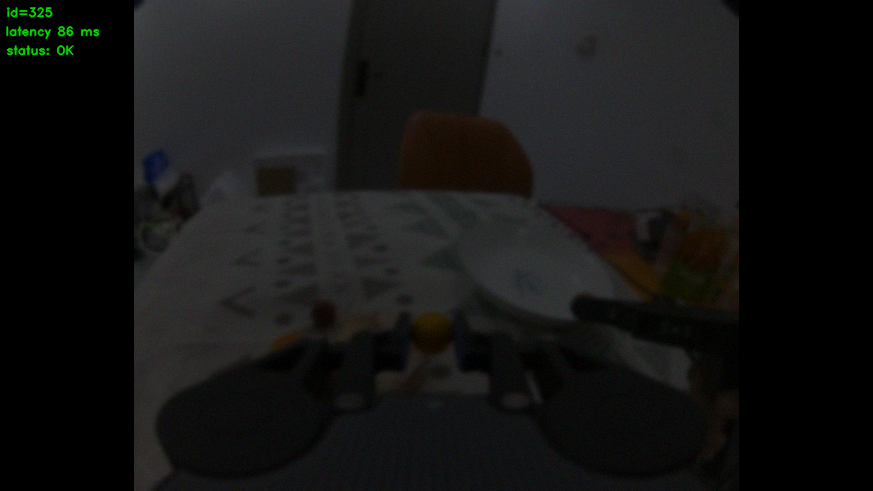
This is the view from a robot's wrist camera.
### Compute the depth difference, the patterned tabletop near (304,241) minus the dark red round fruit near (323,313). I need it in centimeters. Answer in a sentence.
Measured from the camera, the patterned tabletop near (304,241) sits behind the dark red round fruit near (323,313) by 11.2 cm.

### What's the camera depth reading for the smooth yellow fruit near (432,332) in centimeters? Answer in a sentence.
Along the camera's viewing axis, the smooth yellow fruit near (432,332) is 12.9 cm out.

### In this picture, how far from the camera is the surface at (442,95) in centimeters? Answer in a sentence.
Seen from the camera, the surface at (442,95) lies at a depth of 156.6 cm.

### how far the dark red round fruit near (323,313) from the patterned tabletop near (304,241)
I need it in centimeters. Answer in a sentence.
The 3D distance between the dark red round fruit near (323,313) and the patterned tabletop near (304,241) comes to 15.1 cm.

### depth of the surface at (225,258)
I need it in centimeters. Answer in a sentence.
The estimated depth of the surface at (225,258) from the camera is 29.1 cm.

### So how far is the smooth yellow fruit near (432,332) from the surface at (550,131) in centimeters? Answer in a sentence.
In the real scene, the smooth yellow fruit near (432,332) and the surface at (550,131) are separated by 129.7 cm, point to point.

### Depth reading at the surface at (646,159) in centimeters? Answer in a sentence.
The estimated depth of the surface at (646,159) from the camera is 71.1 cm.

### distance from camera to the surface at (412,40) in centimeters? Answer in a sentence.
In this image, the depth of the surface at (412,40) is roughly 131.6 cm.

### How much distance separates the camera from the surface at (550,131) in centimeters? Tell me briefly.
The depth at the surface at (550,131) is 114.3 cm.

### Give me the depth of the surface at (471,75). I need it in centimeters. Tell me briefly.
The depth of the surface at (471,75) is 154.3 cm.

